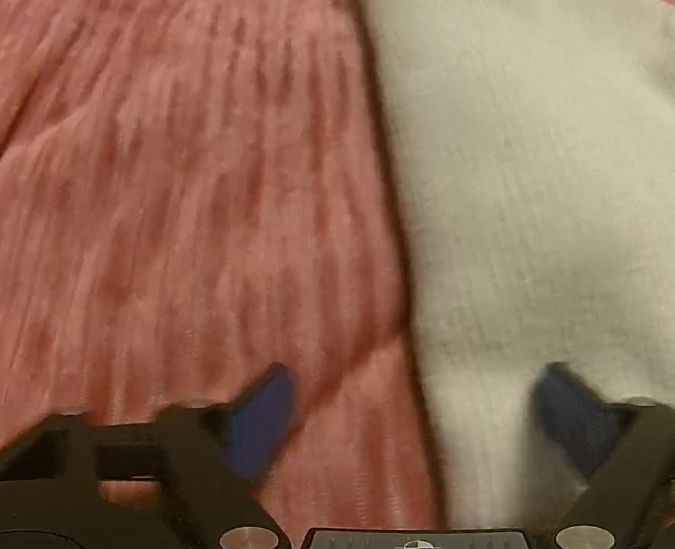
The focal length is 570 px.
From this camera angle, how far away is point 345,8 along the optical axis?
0.267 m

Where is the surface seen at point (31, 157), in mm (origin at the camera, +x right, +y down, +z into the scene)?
(-121, -43, 197)

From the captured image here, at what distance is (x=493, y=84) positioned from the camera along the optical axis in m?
0.196

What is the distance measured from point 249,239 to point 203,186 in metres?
0.028

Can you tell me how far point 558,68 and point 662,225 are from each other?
80 millimetres

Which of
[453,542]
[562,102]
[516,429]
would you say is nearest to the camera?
[453,542]

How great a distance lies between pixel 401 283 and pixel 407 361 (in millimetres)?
29

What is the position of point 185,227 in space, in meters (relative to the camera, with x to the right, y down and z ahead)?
(-0.053, -0.015, 0.191)

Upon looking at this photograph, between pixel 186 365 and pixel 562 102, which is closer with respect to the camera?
pixel 186 365

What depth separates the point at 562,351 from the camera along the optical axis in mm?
139

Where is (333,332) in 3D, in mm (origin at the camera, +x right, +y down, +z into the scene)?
(-1, 18, 178)

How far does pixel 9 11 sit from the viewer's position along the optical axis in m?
0.234

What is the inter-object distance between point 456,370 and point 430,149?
0.079 metres

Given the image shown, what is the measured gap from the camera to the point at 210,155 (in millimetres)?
207

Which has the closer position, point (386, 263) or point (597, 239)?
point (597, 239)

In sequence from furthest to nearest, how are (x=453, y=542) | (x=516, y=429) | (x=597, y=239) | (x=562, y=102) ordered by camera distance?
(x=562, y=102) → (x=597, y=239) → (x=516, y=429) → (x=453, y=542)

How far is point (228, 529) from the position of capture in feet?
0.222

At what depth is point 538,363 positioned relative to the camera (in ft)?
0.459

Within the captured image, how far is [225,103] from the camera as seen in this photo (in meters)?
0.219

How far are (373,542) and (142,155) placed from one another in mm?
175

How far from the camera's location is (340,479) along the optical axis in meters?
0.154

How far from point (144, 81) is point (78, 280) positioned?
0.092m

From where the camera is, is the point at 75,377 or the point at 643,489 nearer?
the point at 643,489
